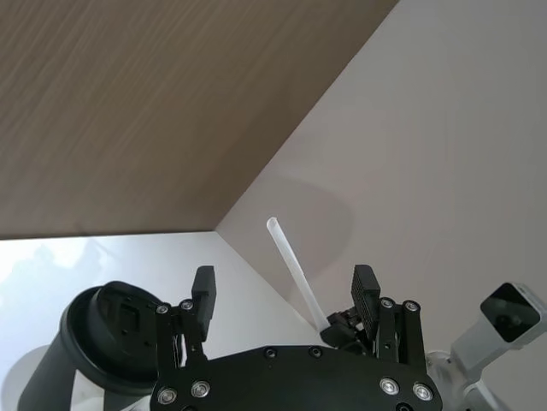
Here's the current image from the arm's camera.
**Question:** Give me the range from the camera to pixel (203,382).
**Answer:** Measured from the camera, pixel (203,382) is 11.9 centimeters away.

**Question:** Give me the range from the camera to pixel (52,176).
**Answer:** Measured from the camera, pixel (52,176) is 35.5 centimeters away.

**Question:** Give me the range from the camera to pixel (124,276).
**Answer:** Measured from the camera, pixel (124,276) is 45.6 centimeters away.

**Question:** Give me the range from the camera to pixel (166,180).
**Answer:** Measured from the camera, pixel (166,180) is 53.0 centimeters away.

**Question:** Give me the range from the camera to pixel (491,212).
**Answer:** Measured from the camera, pixel (491,212) is 63.9 centimeters away.

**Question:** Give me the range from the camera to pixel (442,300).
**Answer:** Measured from the camera, pixel (442,300) is 68.6 centimeters away.

